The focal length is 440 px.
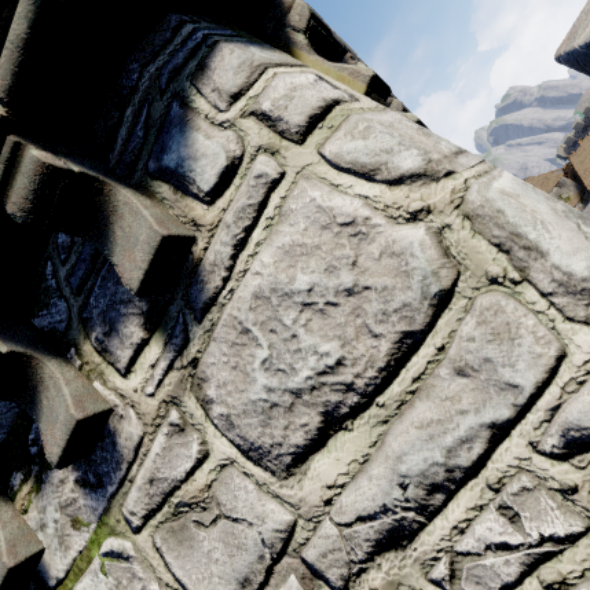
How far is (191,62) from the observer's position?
199 cm

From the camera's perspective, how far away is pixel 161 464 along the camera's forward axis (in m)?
2.26

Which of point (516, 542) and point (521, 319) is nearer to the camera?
point (521, 319)

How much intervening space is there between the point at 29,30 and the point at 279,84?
1.02 m

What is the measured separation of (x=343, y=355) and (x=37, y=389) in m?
1.68

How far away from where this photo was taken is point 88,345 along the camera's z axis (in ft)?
7.97

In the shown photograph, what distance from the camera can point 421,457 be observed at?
1.61 metres

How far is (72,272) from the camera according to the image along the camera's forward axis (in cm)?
244

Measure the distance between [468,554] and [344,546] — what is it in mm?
477

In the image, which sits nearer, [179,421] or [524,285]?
[524,285]

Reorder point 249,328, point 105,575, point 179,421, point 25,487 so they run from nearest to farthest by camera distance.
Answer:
1. point 249,328
2. point 179,421
3. point 105,575
4. point 25,487

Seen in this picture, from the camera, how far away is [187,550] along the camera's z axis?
2.22 meters

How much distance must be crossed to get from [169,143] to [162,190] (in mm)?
216

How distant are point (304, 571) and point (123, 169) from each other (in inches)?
76.7

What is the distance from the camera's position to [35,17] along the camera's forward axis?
5.91ft

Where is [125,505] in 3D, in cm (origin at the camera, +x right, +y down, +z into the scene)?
(-81, 101, 240)

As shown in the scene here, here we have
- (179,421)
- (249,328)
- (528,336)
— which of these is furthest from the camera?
(179,421)

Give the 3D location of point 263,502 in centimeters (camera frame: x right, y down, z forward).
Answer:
(-12, 86, 198)

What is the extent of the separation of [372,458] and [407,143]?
1.21m

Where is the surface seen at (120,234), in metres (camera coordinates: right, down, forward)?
(-0.78, -0.29, 2.09)

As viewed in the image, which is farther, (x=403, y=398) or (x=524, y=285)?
(x=403, y=398)

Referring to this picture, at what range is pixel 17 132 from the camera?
2023mm

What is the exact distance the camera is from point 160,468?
2.26 meters
